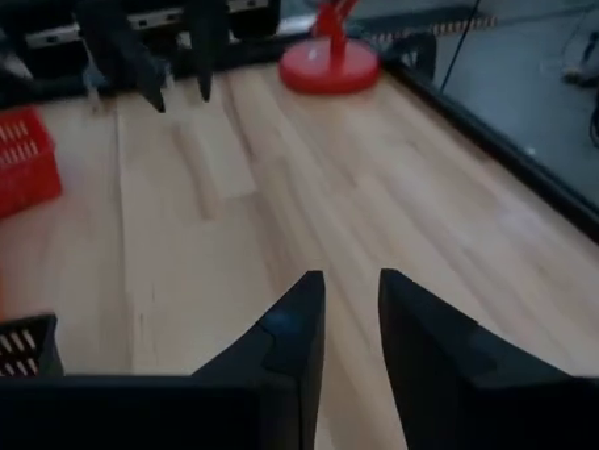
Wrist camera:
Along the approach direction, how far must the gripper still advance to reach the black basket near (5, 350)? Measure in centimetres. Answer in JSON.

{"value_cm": 12}

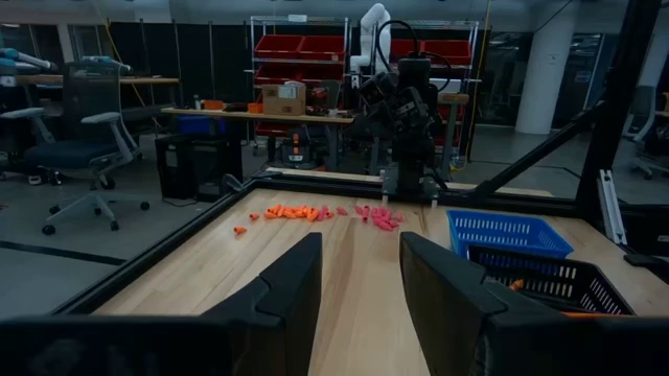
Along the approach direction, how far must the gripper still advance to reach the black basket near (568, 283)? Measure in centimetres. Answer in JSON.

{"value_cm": 27}

